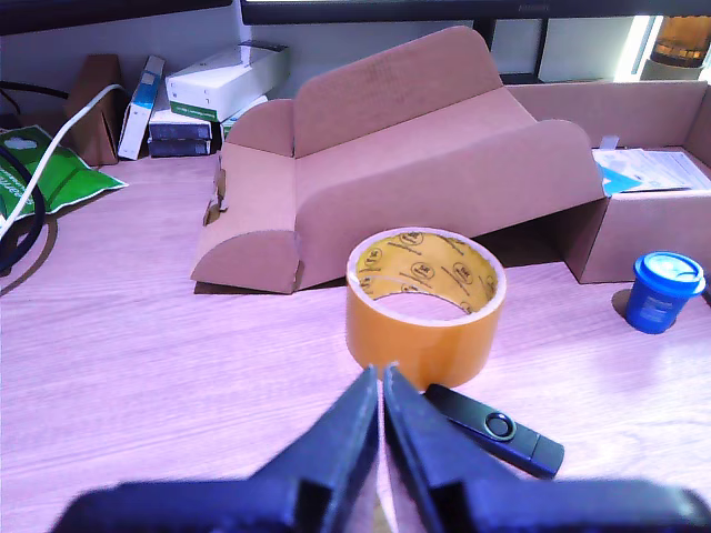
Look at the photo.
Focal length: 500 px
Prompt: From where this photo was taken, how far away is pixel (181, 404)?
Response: 24 centimetres.

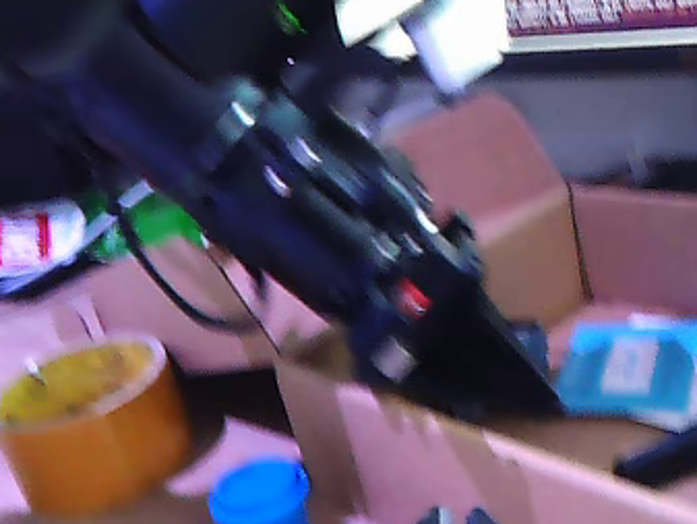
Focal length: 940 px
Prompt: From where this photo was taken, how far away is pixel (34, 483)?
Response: 45 centimetres.

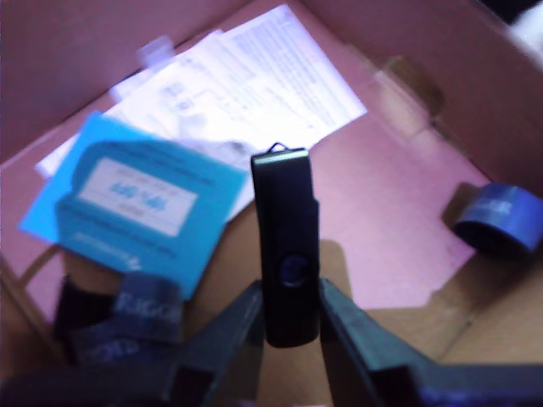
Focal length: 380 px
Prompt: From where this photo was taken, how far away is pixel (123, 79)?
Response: 19 centimetres.

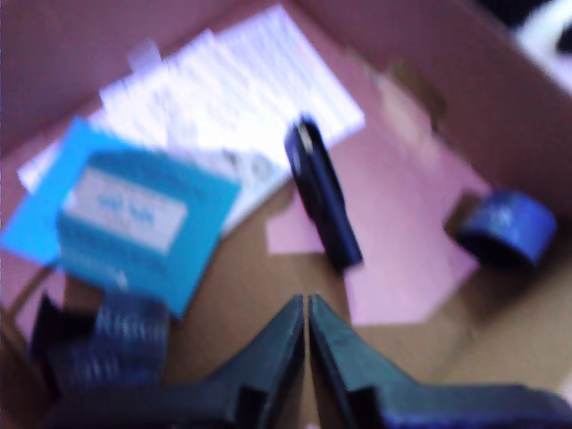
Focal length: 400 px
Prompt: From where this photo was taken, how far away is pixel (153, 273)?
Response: 16 centimetres.

